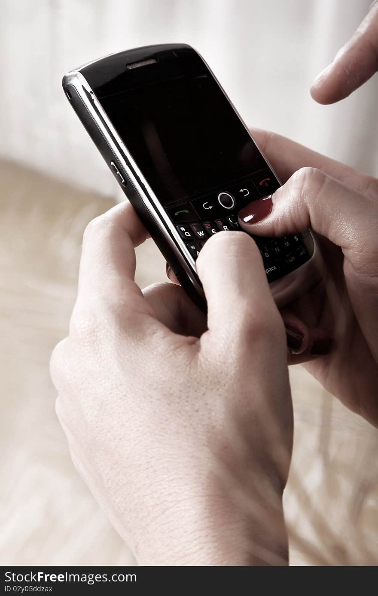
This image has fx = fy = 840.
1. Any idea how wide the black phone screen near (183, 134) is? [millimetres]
Roughly 44 millimetres
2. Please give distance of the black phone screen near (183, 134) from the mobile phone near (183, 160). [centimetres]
Roughly 1 centimetre
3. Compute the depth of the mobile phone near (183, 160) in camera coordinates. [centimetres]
Roughly 28 centimetres
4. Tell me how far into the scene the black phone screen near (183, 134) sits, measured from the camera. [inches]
Roughly 11 inches
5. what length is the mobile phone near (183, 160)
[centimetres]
Roughly 10 centimetres
